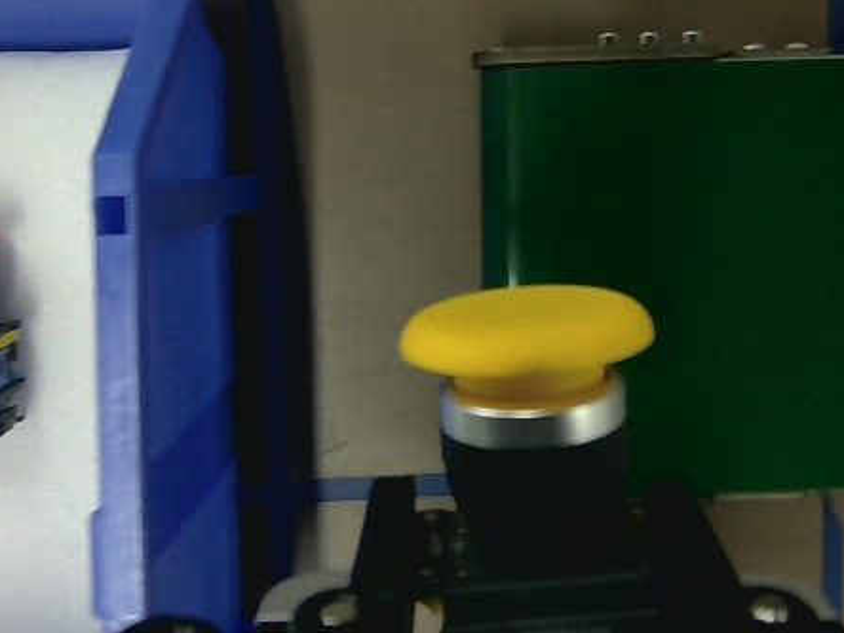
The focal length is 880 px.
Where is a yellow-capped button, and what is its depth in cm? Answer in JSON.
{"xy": [531, 346], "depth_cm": 14.2}
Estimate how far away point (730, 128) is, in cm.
29.8
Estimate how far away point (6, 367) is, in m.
0.331
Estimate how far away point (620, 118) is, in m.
0.297
